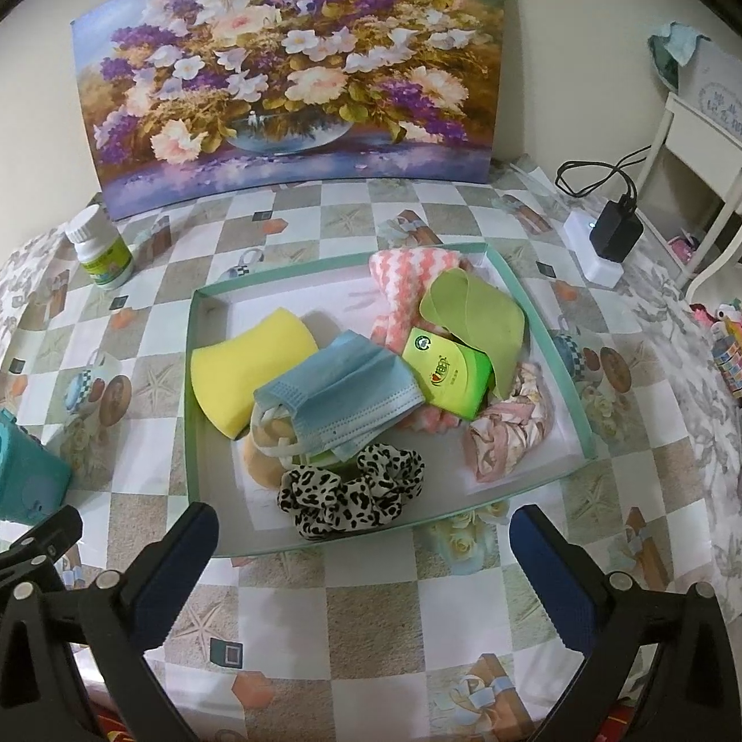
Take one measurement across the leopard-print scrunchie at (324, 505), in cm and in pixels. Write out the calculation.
Actual size ≈ 9.0 cm
Edge pixels: (286, 511), (423, 471)
Size in the image = √((423 − 286)² + (511 − 471)²) = 143 px
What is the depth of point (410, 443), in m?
0.258
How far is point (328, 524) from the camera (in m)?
0.196
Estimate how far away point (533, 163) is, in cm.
44.1
